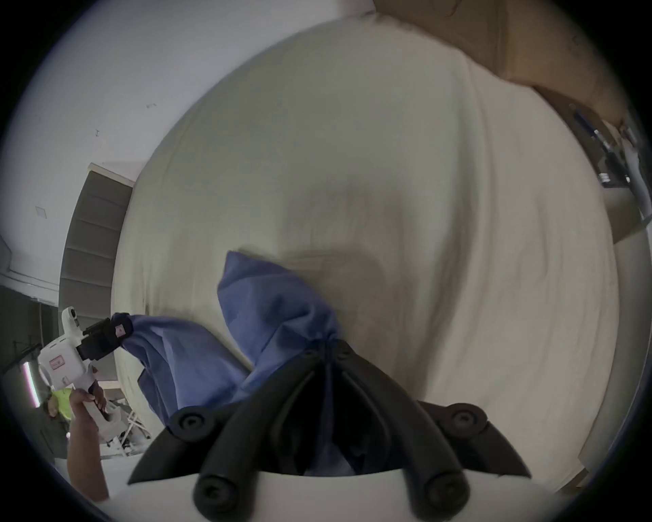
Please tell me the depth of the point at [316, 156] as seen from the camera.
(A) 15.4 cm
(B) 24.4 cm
A
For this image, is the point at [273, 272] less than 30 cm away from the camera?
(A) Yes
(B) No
A
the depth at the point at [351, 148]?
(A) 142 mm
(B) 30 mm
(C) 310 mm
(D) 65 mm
A
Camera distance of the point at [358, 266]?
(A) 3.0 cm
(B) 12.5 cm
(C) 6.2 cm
B
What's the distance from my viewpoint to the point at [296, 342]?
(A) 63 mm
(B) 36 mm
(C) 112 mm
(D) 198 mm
C
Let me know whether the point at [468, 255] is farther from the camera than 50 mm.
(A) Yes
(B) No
A
